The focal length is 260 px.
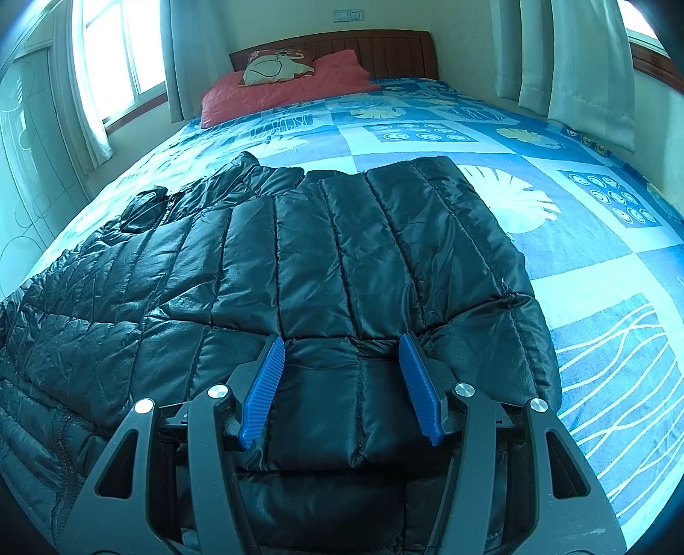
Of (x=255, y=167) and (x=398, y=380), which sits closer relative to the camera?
(x=398, y=380)

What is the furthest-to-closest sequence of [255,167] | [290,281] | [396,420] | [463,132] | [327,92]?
[327,92], [463,132], [255,167], [290,281], [396,420]

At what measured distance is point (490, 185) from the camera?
22.9 cm

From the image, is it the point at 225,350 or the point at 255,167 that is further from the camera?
the point at 255,167

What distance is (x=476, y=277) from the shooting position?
117 millimetres

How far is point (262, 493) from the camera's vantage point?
72 millimetres

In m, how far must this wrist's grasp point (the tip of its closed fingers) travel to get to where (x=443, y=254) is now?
0.07

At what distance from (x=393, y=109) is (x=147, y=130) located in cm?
171.0

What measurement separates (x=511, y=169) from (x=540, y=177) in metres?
0.04

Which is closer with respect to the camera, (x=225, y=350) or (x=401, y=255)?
(x=225, y=350)

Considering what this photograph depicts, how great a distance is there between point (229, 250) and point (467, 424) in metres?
0.16

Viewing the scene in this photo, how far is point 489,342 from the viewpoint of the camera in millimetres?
99

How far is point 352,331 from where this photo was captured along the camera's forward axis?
0.12 meters

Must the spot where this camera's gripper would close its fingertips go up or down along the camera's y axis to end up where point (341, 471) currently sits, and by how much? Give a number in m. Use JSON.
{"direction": "down", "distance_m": 0.038}

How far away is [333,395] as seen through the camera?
9.8 cm

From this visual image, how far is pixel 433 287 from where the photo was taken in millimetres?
122

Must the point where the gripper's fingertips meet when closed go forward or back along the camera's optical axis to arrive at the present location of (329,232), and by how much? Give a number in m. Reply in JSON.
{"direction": "forward", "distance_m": 0.026}

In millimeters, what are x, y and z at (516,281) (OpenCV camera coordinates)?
(87, 3, 112)

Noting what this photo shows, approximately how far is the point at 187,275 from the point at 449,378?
153 millimetres

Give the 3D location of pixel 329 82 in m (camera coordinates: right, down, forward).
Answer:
(-0.060, -0.830, 0.906)

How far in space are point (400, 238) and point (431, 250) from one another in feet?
0.06

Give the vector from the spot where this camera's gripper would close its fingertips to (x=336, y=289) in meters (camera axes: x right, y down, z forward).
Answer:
(-0.004, -0.029, 0.000)

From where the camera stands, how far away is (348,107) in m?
0.62

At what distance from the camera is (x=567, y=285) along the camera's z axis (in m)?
0.13

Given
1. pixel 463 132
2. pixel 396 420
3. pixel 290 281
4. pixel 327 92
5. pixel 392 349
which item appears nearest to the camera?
pixel 396 420

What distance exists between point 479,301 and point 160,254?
21.2cm

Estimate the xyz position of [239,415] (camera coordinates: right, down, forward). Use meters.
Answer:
(-0.030, 0.041, 0.064)
